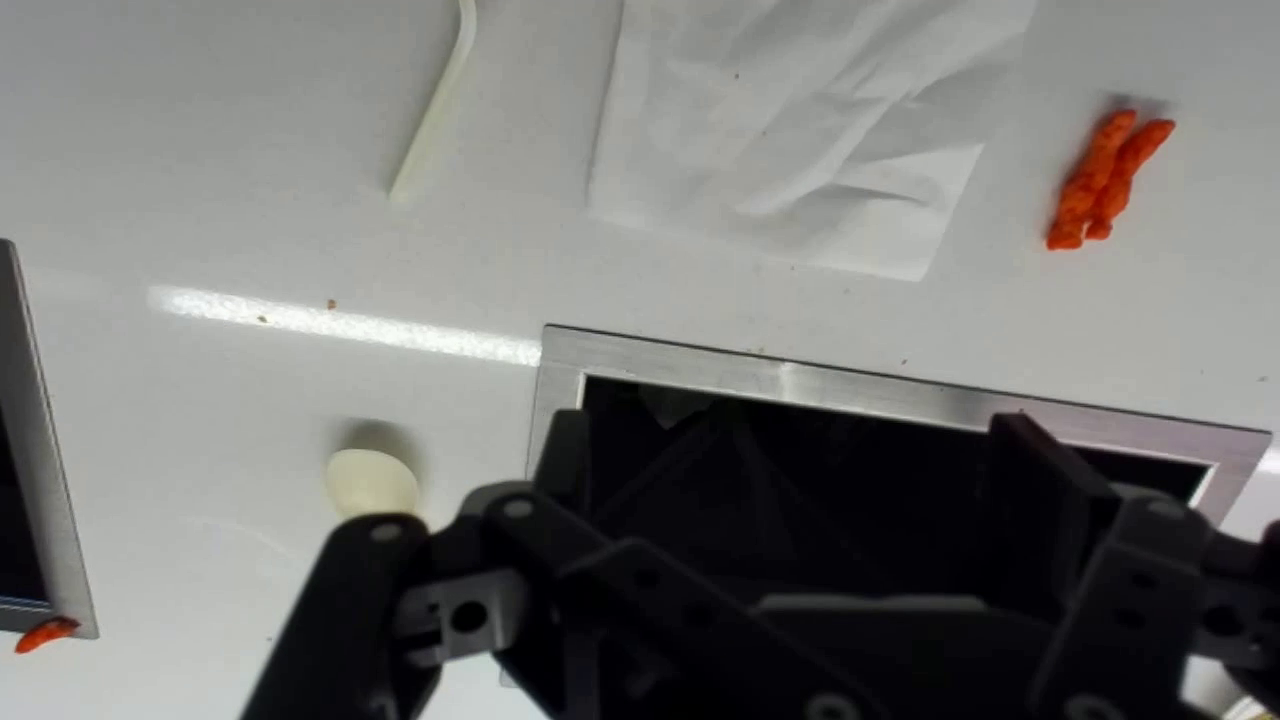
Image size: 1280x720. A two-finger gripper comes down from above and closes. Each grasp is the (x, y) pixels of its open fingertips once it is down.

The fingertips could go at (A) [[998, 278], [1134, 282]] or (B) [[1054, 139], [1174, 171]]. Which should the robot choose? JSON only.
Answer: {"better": "B", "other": "misses"}

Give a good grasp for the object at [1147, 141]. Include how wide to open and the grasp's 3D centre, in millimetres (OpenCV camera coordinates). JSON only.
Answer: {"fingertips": [[1048, 177], [1143, 199]], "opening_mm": 35, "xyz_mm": [152, -59, 247]}

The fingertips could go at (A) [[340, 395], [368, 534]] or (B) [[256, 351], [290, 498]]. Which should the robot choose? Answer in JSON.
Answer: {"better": "A", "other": "misses"}

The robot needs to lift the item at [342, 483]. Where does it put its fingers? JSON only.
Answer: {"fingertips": [[357, 415], [388, 511]]}

